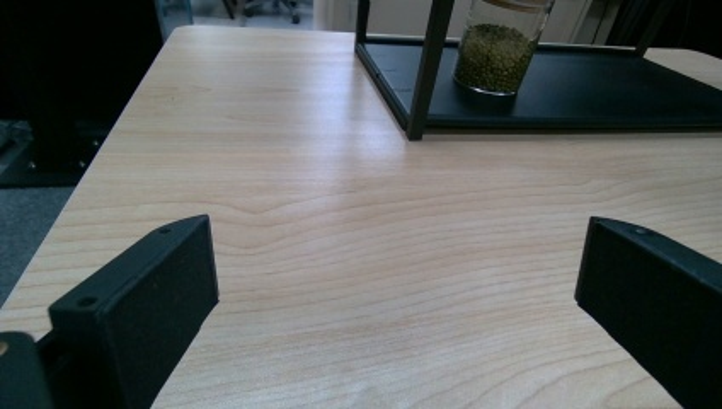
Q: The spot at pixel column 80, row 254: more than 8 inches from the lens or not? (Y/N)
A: N.
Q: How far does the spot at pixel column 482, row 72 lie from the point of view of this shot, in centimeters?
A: That's 32.2 centimeters.
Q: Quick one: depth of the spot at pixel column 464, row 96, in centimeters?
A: 31.8 centimeters, roughly.
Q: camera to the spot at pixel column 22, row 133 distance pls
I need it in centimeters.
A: Estimated at 119.8 centimeters.
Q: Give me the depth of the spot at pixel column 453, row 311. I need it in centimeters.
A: Somewhere near 15.6 centimeters.
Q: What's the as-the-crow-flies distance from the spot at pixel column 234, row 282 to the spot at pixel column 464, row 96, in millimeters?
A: Close to 249 millimeters.
